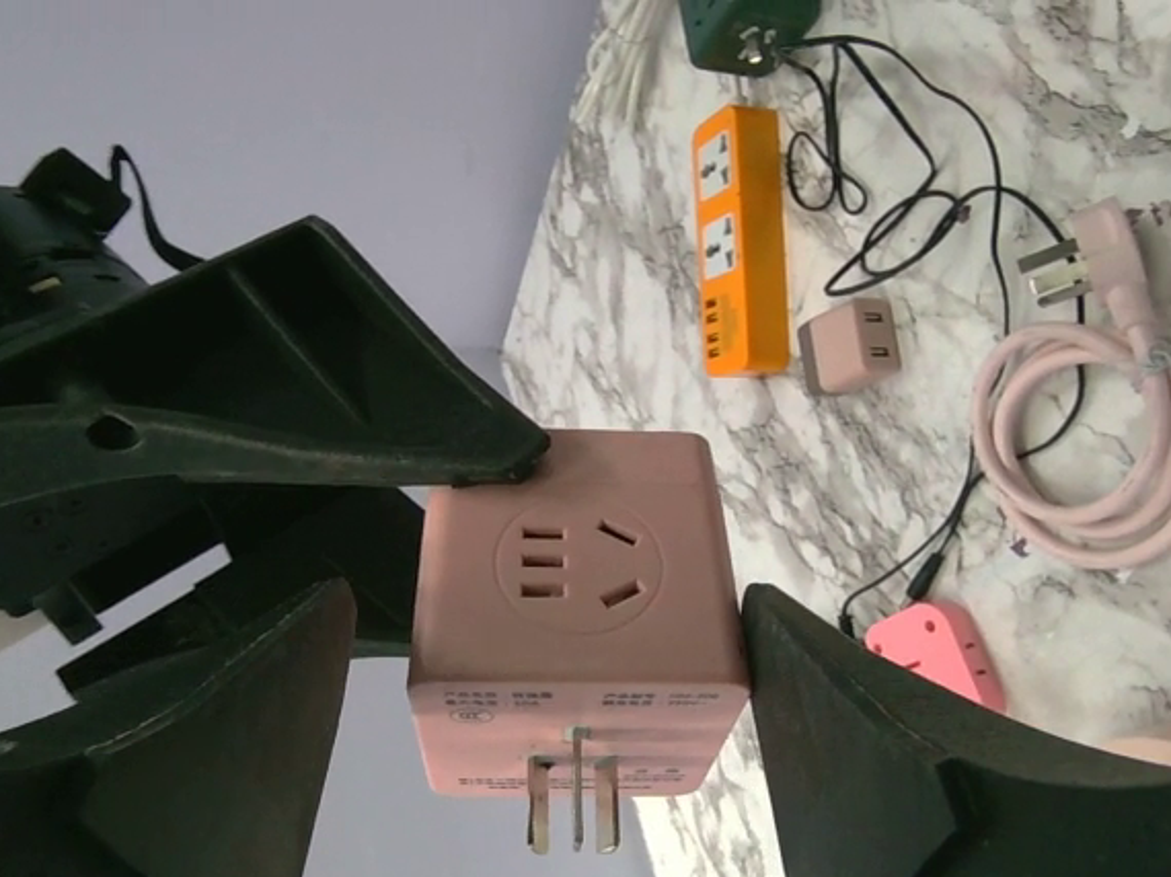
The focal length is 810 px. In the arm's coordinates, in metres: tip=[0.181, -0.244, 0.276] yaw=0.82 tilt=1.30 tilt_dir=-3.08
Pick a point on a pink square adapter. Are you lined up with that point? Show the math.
Pink square adapter: pixel (578, 652)
Going straight down, the gripper lands at: (545, 604)
Gap right in the image ≈ 0.015 m
Gap up in the image ≈ -0.004 m
Image right, in the arm's axes = (cos(yaw), sin(yaw)) = (cos(0.82), sin(0.82)) = (0.682, 0.731)
Image up, in the arm's axes = (-sin(yaw), cos(yaw)) = (-0.731, 0.682)
Move = gap right × image right + gap up × image up = 0.015 × (0.682, 0.731) + (-0.004) × (-0.731, 0.682) = (0.013, 0.008) m
Target = tip + move = (0.181, -0.244) + (0.013, 0.008) = (0.194, -0.236) m
Length of the move = √(0.013² + 0.008²) = 0.015 m
Lined up (within 0.02 m)? 0.015 < 0.02, so yes
